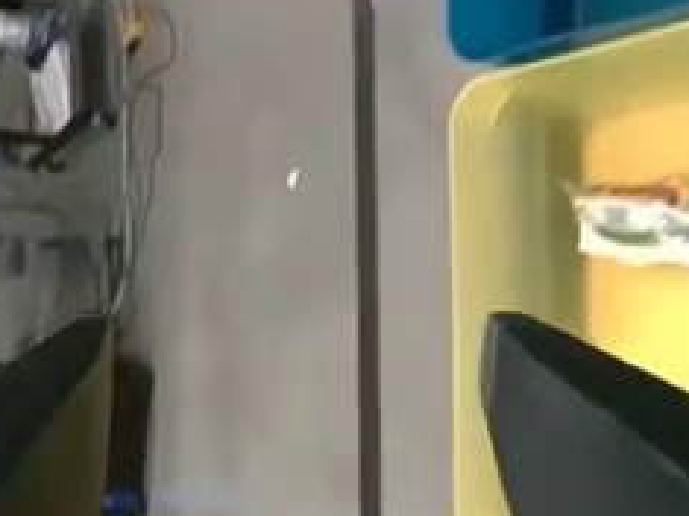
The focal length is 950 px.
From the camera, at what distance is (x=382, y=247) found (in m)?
1.87

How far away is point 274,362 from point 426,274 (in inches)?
21.54

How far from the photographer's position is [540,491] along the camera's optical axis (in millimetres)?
95

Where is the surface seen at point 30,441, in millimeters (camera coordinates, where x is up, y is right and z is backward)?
(-14, -24, -71)

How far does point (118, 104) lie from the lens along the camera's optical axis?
120.64 inches

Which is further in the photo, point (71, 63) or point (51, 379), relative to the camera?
point (71, 63)

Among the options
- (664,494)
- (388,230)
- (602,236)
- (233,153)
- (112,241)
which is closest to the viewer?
(664,494)

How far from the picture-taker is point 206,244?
247.6 centimetres

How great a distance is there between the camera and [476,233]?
400mm

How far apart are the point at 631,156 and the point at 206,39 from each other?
2275 mm

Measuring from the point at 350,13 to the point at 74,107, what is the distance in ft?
4.66

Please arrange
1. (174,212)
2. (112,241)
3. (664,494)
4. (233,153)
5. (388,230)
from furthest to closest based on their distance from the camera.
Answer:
(112,241) → (174,212) → (233,153) → (388,230) → (664,494)

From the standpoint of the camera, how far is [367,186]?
1.92 metres

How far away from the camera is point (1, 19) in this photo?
329.5 cm

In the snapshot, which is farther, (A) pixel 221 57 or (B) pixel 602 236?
(A) pixel 221 57

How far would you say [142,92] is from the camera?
2901 millimetres

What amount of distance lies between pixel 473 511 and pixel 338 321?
62.34 inches

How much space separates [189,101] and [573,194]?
7.625 feet

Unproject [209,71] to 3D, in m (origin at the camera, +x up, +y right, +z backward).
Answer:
(0.504, -0.367, -2.526)

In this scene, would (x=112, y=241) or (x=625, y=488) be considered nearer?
(x=625, y=488)

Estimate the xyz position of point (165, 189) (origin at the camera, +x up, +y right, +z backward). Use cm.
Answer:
(20.0, -52.1, -270.8)

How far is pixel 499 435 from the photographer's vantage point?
0.10 meters

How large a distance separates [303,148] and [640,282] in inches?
69.30
